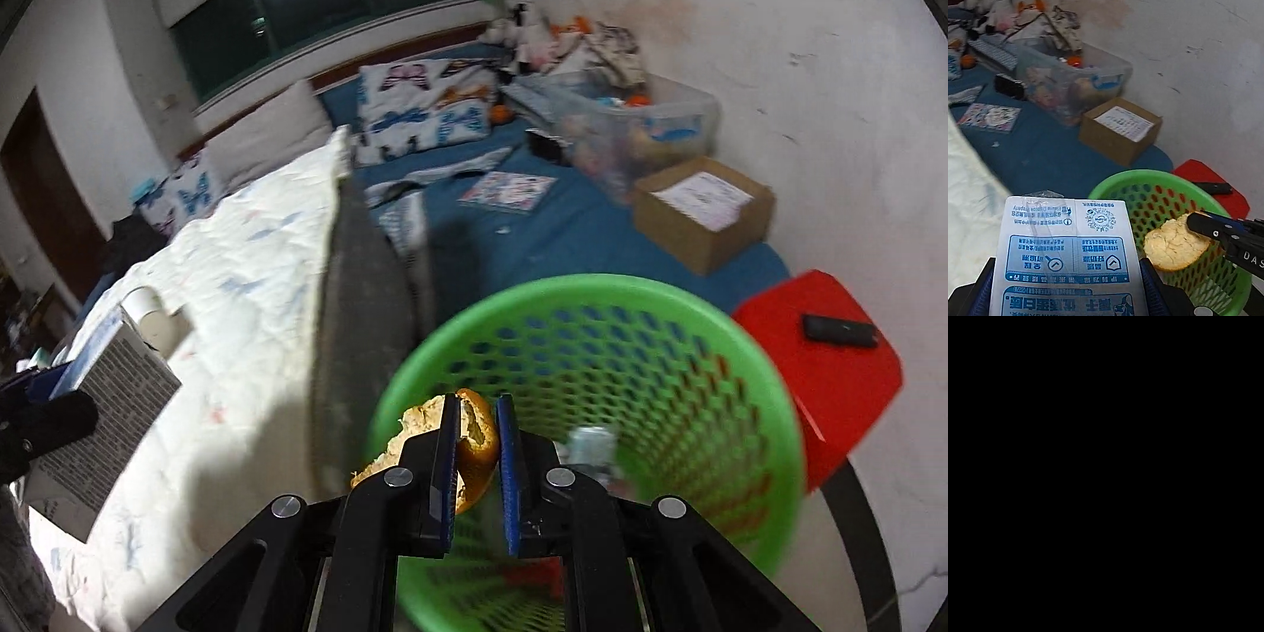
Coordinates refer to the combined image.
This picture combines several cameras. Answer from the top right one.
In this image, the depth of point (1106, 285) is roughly 96 mm.
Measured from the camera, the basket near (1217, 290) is 357 mm away.
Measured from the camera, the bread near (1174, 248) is 228 mm away.
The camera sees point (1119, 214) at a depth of 124 mm.
